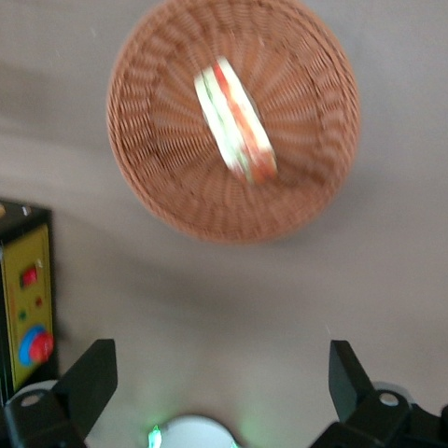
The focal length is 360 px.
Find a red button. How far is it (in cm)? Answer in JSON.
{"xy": [41, 349], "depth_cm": 55.1}
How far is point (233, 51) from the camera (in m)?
0.43
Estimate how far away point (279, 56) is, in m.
0.43
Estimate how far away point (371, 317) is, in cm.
54.9
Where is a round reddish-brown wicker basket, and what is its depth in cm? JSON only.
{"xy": [292, 67], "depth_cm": 43.0}
